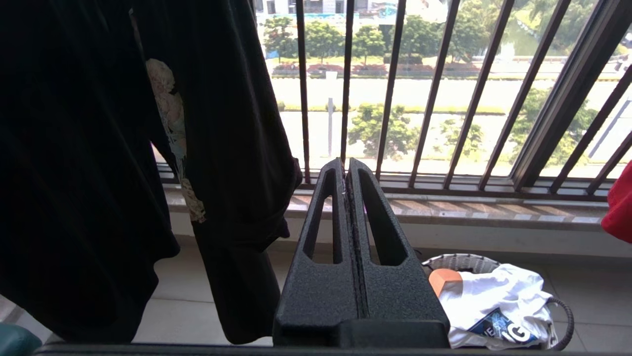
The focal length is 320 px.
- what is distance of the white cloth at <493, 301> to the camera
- 79.3 centimeters.
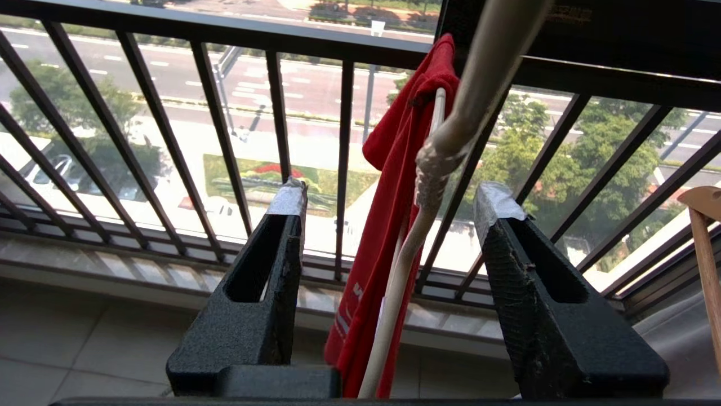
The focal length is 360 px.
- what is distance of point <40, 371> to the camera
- 130.4 centimeters.
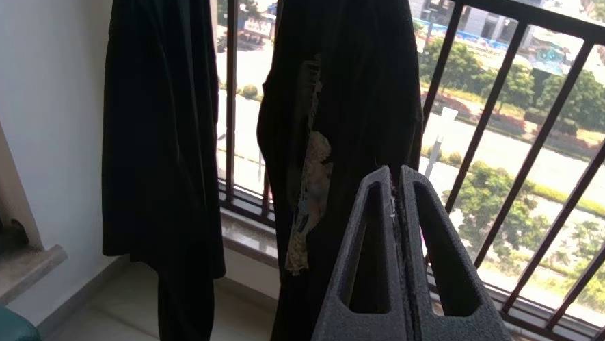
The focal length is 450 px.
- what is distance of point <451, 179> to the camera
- 106.5 centimeters.
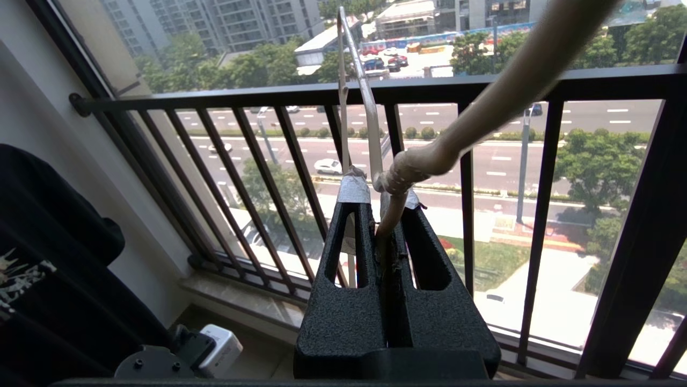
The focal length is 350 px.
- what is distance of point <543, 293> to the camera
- 77.7 centimeters.
